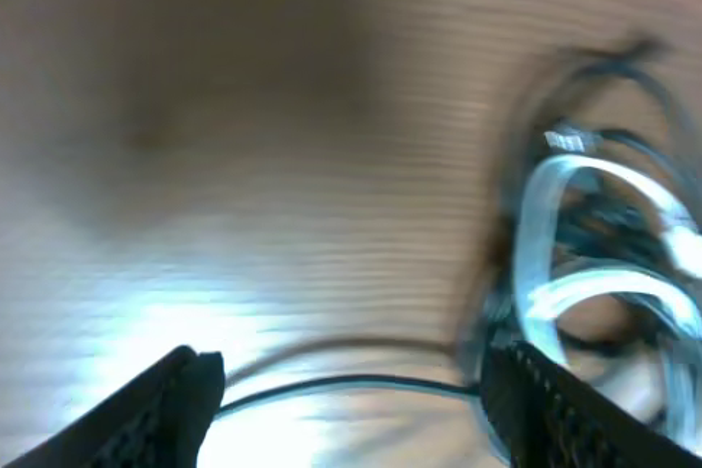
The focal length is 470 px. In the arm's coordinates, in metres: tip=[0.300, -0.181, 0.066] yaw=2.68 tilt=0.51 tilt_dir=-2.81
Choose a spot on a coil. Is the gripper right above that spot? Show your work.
Coil: at (611, 265)
Where the gripper would land: (270, 282)
Gap right in the picture ≈ 0.151 m
Gap up in the picture ≈ -0.002 m
Picture right, in the arm's axes = (cos(yaw), sin(yaw)) = (cos(2.68), sin(2.68)) = (-0.895, 0.445)
Picture up, in the arm's axes = (-sin(yaw), cos(yaw)) = (-0.445, -0.895)
Move = gap right * picture right + gap up * picture up = 0.151 * (-0.895, 0.445) + (-0.002) * (-0.445, -0.895) = (-0.134, 0.069) m
New position = tip + move = (0.300, -0.181) + (-0.134, 0.069) = (0.166, -0.112) m
Length of the move = sqrt((-0.134)^2 + 0.069^2) = 0.151 m
Lined up (within 0.02 m)? 0.151 >= 0.02, so no
